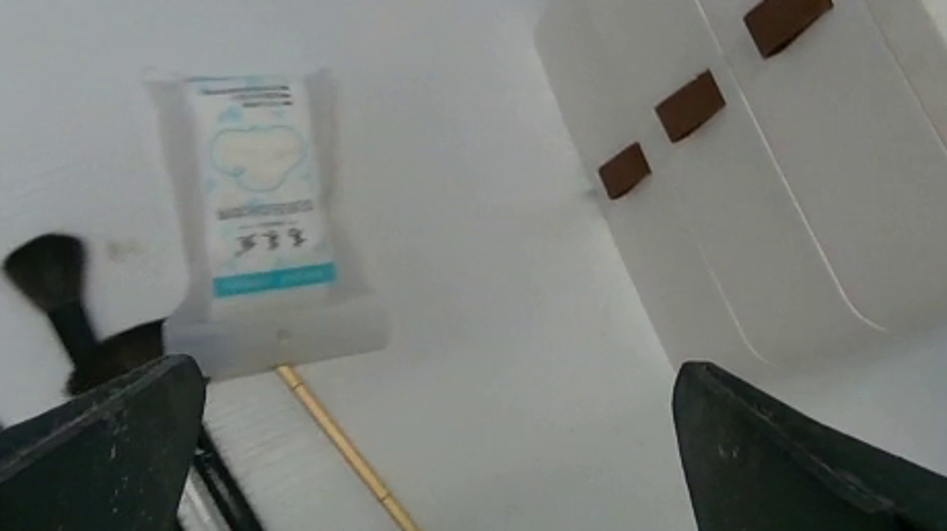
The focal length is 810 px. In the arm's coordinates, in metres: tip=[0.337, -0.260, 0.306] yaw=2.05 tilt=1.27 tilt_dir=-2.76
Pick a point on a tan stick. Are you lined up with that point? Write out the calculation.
Tan stick: pixel (357, 464)
Spot straight below the gripper: (295, 515)
Error right in the image ≈ 0.029 m
Error up in the image ≈ 0.025 m
Image right, in the arm's axes = (cos(yaw), sin(yaw)) = (cos(2.05), sin(2.05)) = (-0.461, 0.887)
Image up, in the arm's axes = (-sin(yaw), cos(yaw)) = (-0.887, -0.461)
Move = error right × image right + error up × image up = 0.029 × (-0.461, 0.887) + 0.025 × (-0.887, -0.461) = (-0.036, 0.014) m
Goal = tip + move = (0.337, -0.260) + (-0.036, 0.014) = (0.301, -0.246) m
Distance to move = √((-0.036)² + 0.014²) = 0.039 m
Lined up (within 0.02 m)? 0.039 ≥ 0.02, so no
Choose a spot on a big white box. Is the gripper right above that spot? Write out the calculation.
Big white box: pixel (847, 188)
Spot straight below the gripper: (295, 515)
Error right in the image ≈ 0.220 m
Error up in the image ≈ 0.135 m
Image right, in the arm's axes = (cos(yaw), sin(yaw)) = (cos(2.05), sin(2.05)) = (-0.461, 0.887)
Image up, in the arm's axes = (-sin(yaw), cos(yaw)) = (-0.887, -0.461)
Move = error right × image right + error up × image up = 0.220 × (-0.461, 0.887) + 0.135 × (-0.887, -0.461) = (-0.221, 0.133) m
Goal = tip + move = (0.337, -0.260) + (-0.221, 0.133) = (0.116, -0.127) m
Distance to move = √((-0.221)² + 0.133²) = 0.258 m
Lined up (within 0.02 m)? 0.258 ≥ 0.02, so no
